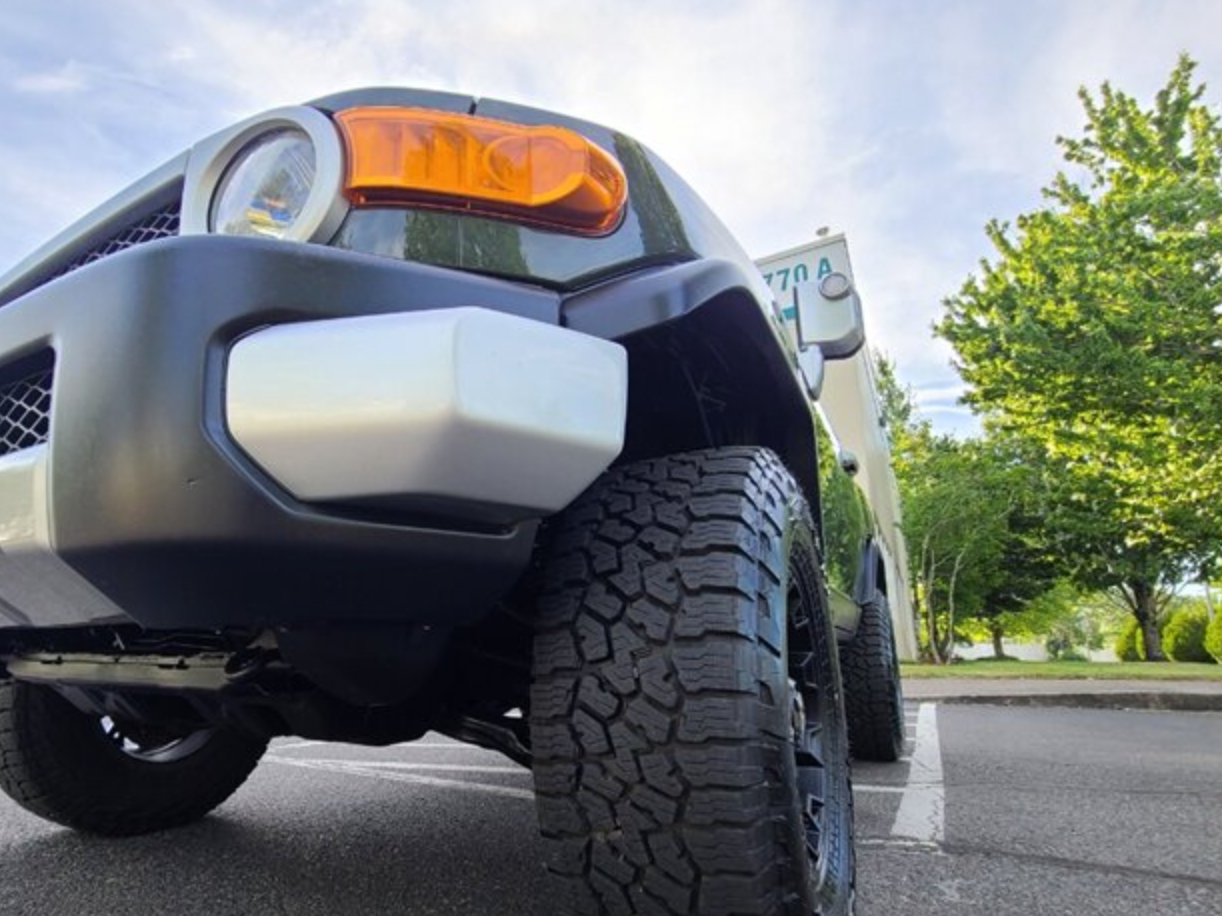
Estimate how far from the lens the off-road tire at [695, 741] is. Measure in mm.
Around 1253 mm
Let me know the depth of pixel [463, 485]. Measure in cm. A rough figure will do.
Around 114 cm
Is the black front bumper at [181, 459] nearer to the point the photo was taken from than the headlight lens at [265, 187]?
Yes
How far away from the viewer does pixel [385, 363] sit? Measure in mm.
Around 1125 mm
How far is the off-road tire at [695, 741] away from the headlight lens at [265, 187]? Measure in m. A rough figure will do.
Around 0.98 m
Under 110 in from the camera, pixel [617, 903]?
Yes
